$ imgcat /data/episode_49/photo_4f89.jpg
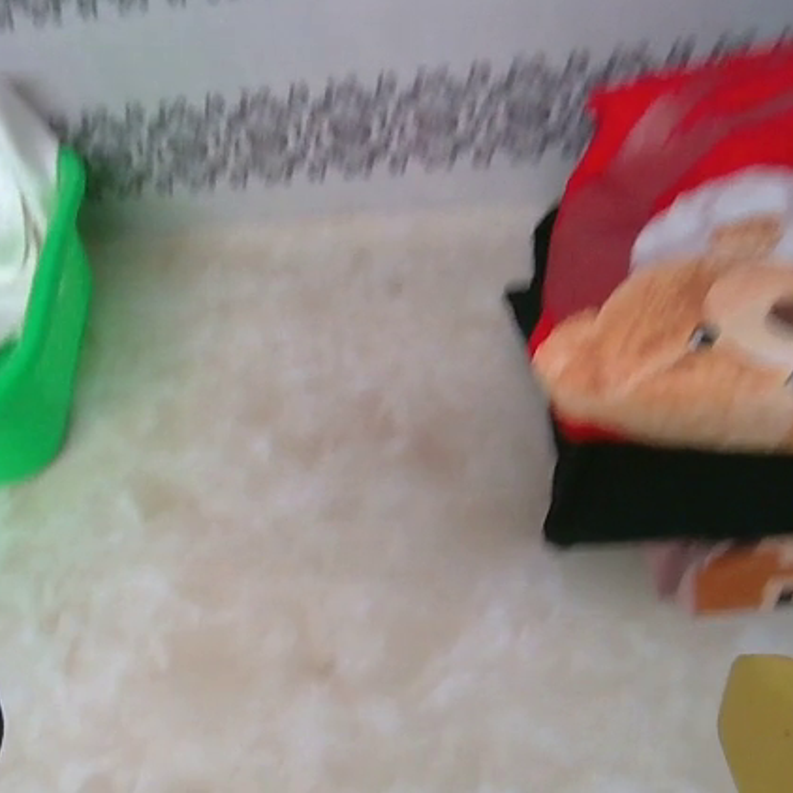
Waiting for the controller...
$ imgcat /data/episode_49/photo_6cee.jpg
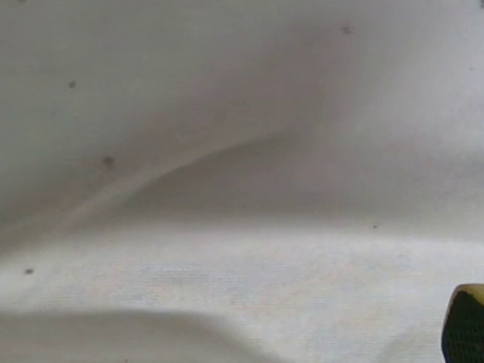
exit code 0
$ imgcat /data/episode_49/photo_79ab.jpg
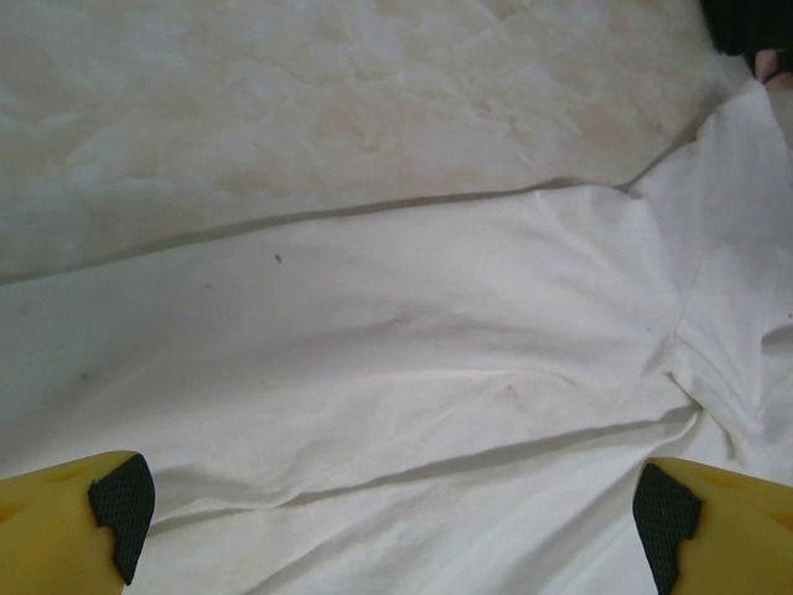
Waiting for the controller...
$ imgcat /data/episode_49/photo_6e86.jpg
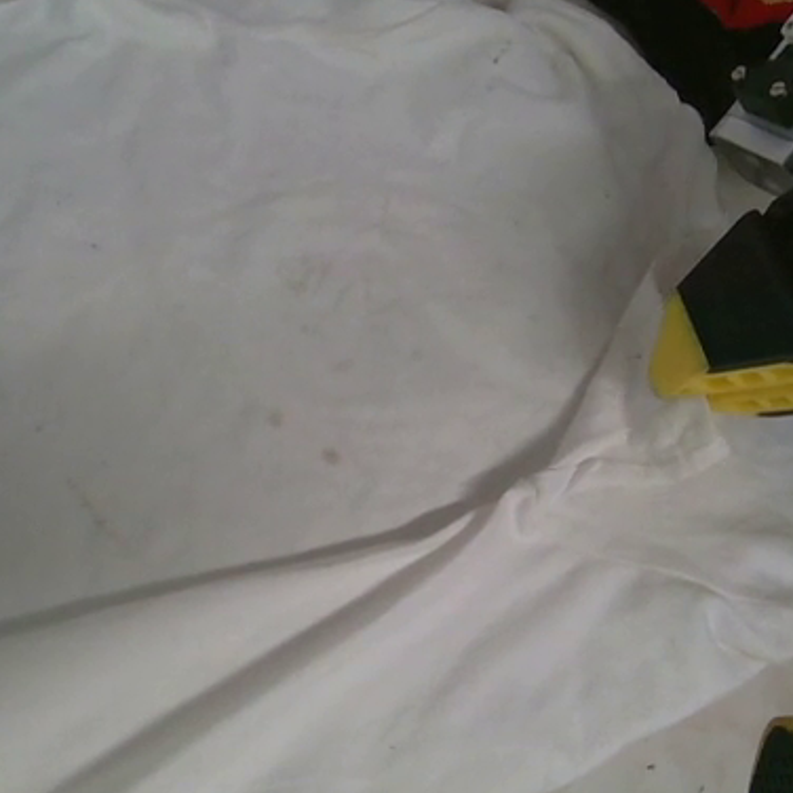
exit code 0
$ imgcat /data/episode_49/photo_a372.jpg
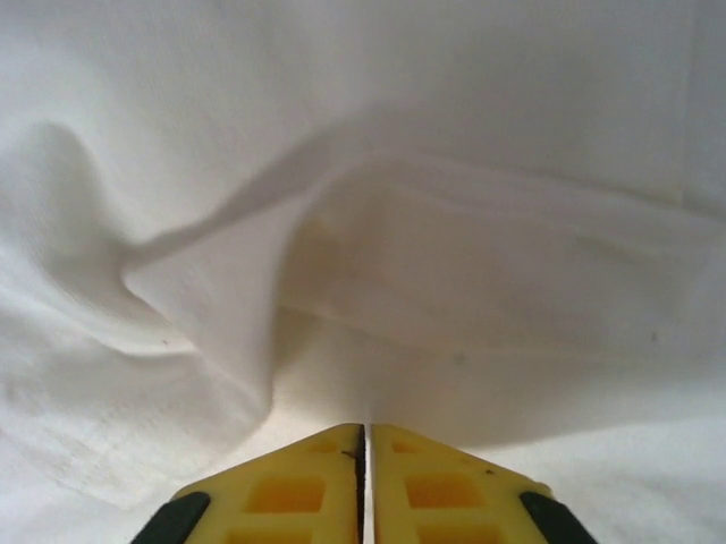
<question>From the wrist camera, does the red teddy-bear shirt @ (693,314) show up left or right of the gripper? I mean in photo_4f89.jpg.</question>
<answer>right</answer>
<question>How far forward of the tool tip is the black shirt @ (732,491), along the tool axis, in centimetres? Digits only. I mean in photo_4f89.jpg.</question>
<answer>18.8</answer>
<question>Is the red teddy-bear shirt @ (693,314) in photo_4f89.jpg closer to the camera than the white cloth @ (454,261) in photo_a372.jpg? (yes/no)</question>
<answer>No.</answer>
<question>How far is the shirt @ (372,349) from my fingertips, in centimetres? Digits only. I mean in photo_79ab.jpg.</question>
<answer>13.4</answer>
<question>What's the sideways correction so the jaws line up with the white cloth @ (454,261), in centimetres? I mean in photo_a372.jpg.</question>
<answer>1.6 right</answer>
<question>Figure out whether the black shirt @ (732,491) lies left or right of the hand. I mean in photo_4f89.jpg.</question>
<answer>right</answer>
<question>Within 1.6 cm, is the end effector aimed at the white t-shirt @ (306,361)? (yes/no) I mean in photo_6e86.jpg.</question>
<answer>No.</answer>
